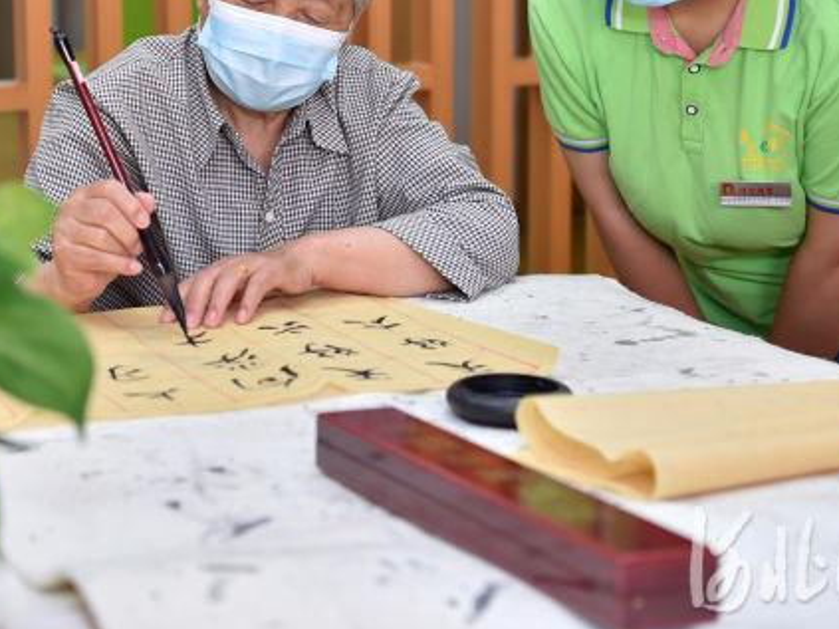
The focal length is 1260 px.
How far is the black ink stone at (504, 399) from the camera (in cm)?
100.9
